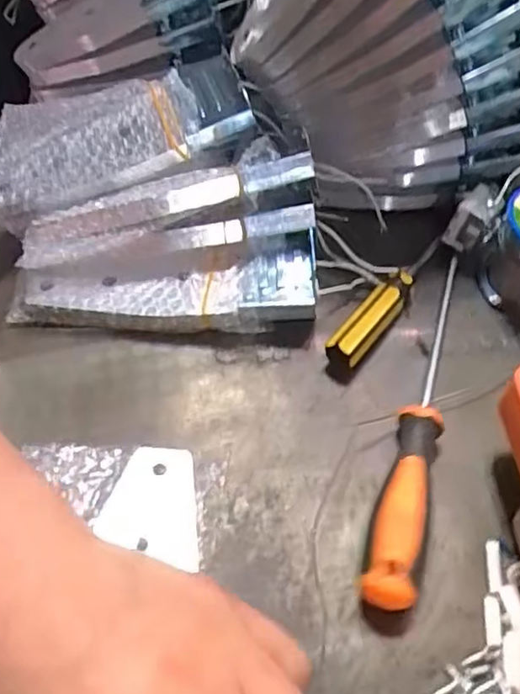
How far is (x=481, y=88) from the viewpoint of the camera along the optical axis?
0.382 meters

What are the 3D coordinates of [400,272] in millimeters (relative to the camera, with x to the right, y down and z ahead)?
(90, -48, 405)

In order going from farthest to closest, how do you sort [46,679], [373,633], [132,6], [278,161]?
[132,6]
[278,161]
[373,633]
[46,679]

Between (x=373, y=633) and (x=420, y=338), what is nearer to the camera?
(x=373, y=633)

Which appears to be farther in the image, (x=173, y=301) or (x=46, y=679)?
(x=173, y=301)

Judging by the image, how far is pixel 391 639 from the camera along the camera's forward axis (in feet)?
0.988

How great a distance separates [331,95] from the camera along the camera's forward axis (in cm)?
39.1

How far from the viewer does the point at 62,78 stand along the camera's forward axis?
465 mm

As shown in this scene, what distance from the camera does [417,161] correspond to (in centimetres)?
43.0

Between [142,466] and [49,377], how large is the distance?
8.4 centimetres

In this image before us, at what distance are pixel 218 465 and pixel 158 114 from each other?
0.725 feet

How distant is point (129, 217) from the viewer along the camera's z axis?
37.5 cm

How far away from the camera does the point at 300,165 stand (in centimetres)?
37.3

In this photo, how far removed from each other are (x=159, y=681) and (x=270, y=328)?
230 millimetres

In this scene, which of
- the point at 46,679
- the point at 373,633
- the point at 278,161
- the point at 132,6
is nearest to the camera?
the point at 46,679

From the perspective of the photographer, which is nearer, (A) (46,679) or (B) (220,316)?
(A) (46,679)

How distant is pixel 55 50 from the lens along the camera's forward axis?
18.14 inches

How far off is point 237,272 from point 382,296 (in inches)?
3.59

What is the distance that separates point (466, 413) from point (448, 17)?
0.739ft

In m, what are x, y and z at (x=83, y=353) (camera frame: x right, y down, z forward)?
(-0.104, 0.003, 0.383)

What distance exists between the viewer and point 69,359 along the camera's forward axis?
0.383 metres

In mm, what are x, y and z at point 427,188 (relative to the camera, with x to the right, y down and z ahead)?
(120, -114, 450)

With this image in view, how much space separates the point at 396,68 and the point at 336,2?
0.056 metres
